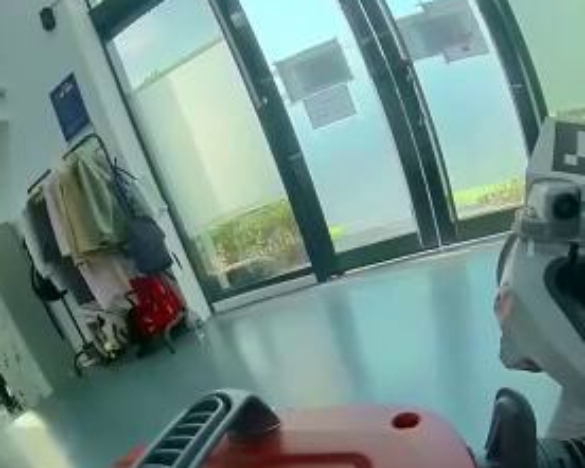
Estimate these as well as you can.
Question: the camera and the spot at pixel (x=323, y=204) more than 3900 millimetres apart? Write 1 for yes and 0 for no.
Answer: 0

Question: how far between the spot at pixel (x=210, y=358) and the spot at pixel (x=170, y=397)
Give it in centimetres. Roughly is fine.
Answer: 35

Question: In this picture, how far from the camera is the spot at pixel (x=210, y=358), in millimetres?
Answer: 1620

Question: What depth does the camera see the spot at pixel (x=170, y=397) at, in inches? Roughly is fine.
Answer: 51

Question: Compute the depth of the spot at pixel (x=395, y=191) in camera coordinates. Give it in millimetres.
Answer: 2246

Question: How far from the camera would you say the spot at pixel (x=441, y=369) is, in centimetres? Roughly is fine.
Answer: 95

